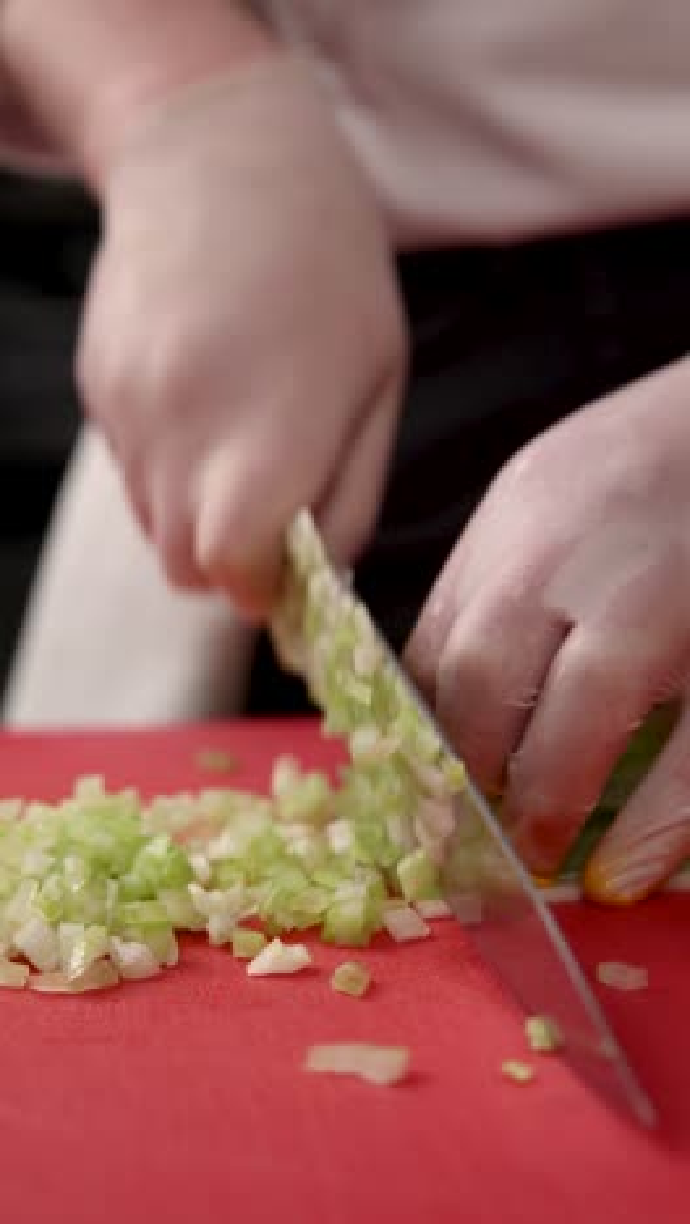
need width of the chopped celery near (359, 1060)
Answer in cm.
0.7 centimetres
how far away is the knife from the camera in this shot
Answer in cm.
65.0 centimetres
How long does the chopped celery near (359, 1060) measure from end to end in cm?
2.1 centimetres
What's the distance to the chopped celery near (359, 1060) from the camera position in cm?
62.0 centimetres
